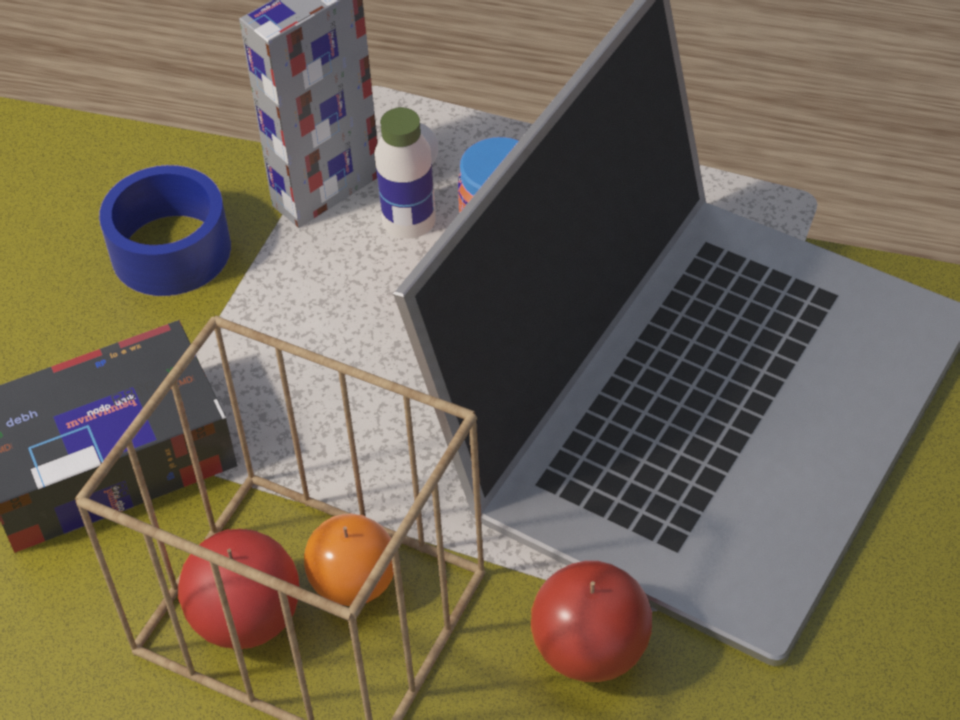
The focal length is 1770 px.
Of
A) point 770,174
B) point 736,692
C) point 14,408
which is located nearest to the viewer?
point 736,692

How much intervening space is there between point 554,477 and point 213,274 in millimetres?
330

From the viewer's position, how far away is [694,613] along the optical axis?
1.162m

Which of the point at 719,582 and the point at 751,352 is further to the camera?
the point at 751,352

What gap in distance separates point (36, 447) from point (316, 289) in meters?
0.264

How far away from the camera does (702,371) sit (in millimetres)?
1288

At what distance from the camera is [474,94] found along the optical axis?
2.497 m

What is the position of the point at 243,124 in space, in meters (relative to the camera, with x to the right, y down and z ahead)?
(-0.331, -0.329, 2.474)

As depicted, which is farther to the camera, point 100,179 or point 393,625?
point 100,179

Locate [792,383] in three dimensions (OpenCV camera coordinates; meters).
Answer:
(0.226, 0.017, 1.279)

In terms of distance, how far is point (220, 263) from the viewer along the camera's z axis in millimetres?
1376

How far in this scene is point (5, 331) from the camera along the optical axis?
135.0 cm

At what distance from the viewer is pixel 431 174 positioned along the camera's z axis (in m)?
1.364

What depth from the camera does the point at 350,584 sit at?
115.0 cm

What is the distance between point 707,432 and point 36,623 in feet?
1.576

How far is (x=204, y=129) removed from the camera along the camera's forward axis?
2470mm

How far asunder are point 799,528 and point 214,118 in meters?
1.483

